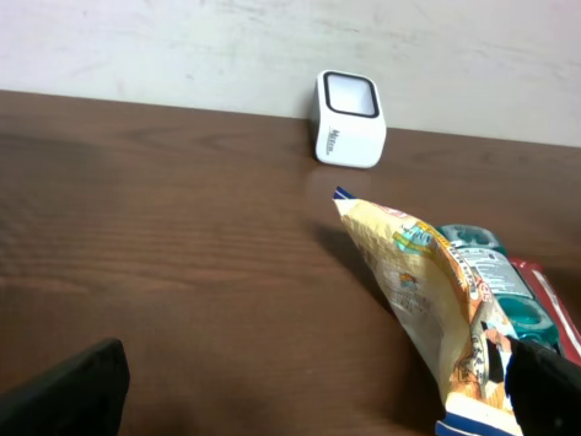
How far forward along the gripper's pointing direction does the small white box-shaped scanner at (349, 123) sit relative to the gripper's fingertips, in millimeters? Roughly is fine.
428 mm
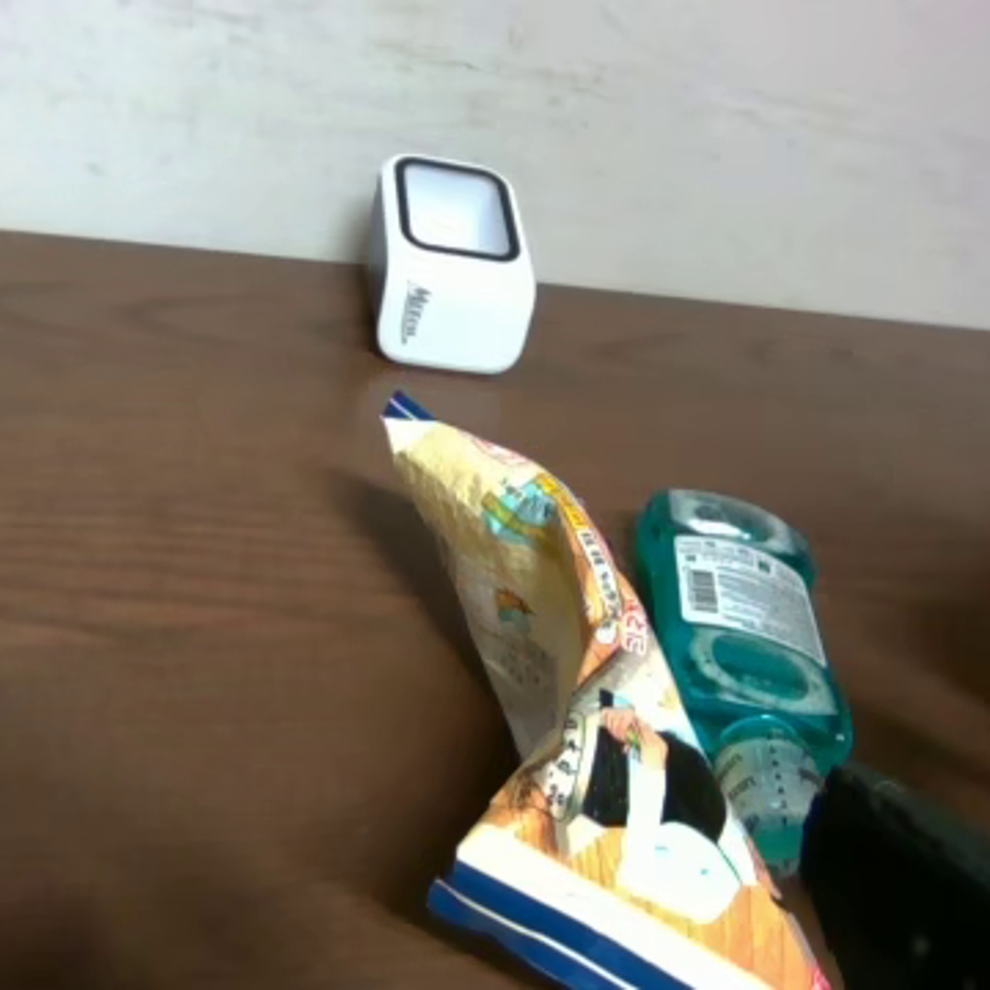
How far forward along the gripper's pointing direction does the teal bottle at (727, 562) sit relative to the gripper's fingertips, in millimeters? Roughly is fine.
245 mm
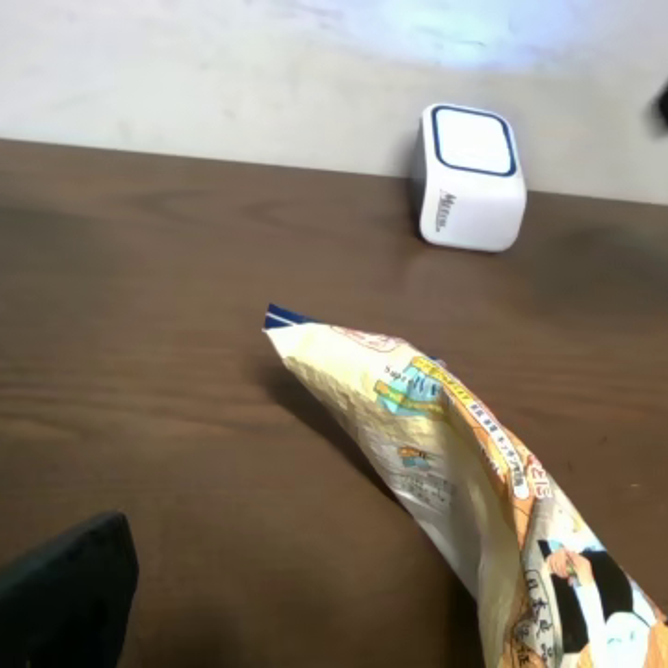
How far forward along the gripper's pointing direction does the white barcode scanner at (464, 179) sit relative to the gripper's fingertips, in millimeters? Roughly is fine.
425 mm
